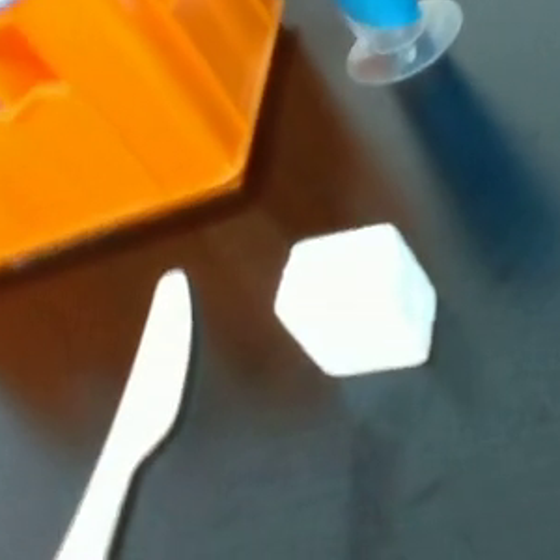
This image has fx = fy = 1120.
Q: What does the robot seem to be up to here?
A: Possibly picking up or sorting small objects
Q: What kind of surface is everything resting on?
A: Everything rests on a smooth, dark grey surface that looks like a tabletop.
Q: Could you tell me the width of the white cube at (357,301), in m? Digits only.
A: 0.050
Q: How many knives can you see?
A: Just one
